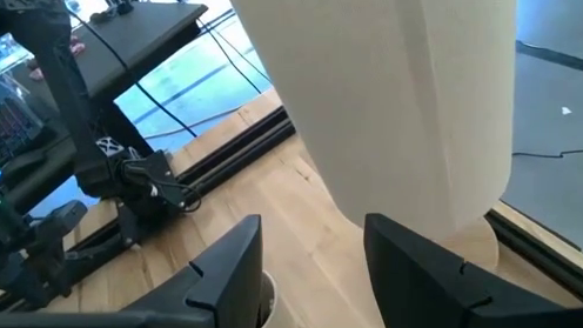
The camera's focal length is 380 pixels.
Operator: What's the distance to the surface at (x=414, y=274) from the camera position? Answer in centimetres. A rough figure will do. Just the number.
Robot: 7
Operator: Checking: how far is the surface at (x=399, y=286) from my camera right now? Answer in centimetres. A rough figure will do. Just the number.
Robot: 8
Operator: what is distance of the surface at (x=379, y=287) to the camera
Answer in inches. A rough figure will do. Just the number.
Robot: 4
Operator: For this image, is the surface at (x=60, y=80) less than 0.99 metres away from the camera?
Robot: yes
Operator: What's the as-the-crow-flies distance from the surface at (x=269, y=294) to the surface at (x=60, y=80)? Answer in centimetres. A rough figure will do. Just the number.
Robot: 44
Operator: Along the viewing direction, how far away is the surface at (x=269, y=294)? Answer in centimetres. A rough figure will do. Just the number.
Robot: 40
